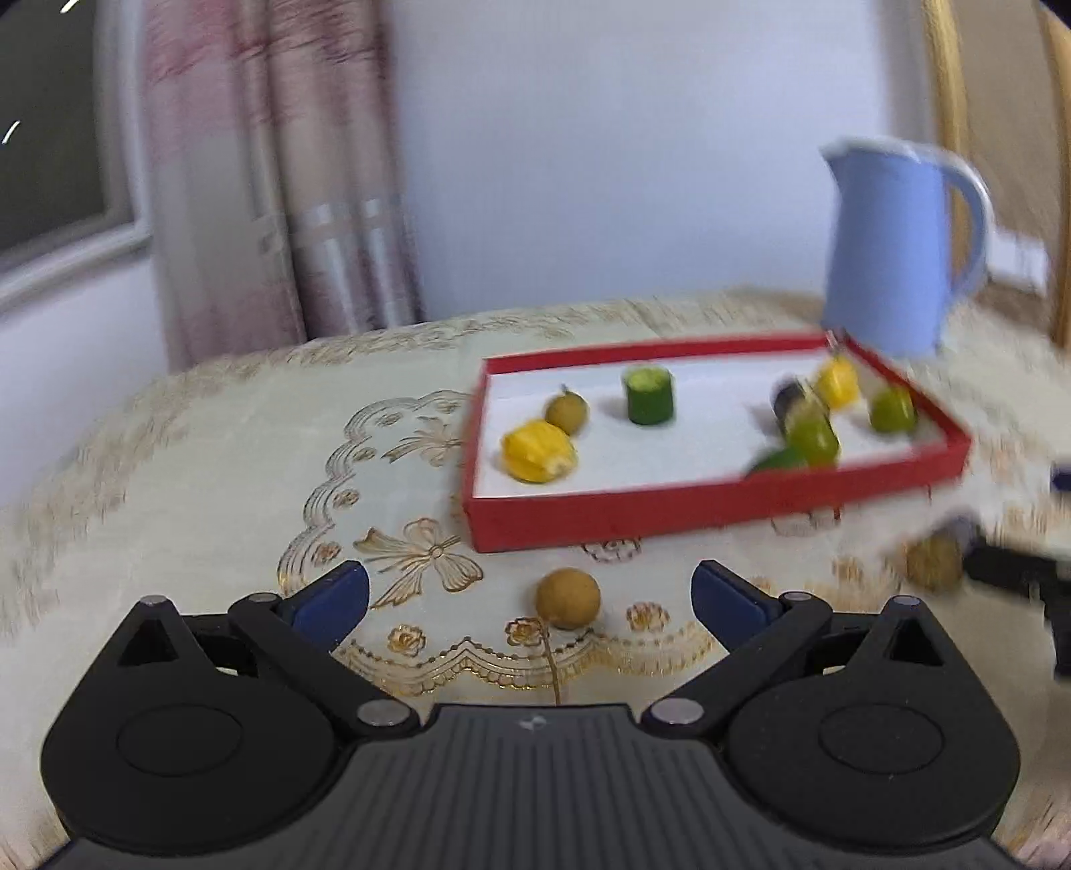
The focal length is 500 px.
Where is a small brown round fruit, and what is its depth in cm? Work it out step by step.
Location: (567, 596)
Edge pixels: (535, 599), (600, 599)
Span in pixels = 600 − 535 = 65 px
Actual span ≈ 2.7 cm
Distance from the camera = focal length × actual span ÷ span in pixels = 500 × 2.7 ÷ 65 = 20.8 cm
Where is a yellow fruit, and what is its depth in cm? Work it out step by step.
Location: (537, 451)
Edge pixels: (506, 470), (568, 436)
Span in pixels = √((568 − 506)² + (470 − 436)²) = 71 px
Actual span ≈ 4.1 cm
Distance from the camera = focal length × actual span ÷ span in pixels = 500 × 4.1 ÷ 71 = 28.9 cm
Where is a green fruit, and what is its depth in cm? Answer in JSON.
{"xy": [894, 415], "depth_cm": 28.6}
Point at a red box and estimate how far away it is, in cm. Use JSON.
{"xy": [578, 518], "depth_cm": 23.4}
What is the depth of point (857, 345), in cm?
35.9
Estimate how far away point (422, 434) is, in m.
0.369
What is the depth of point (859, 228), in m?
0.414
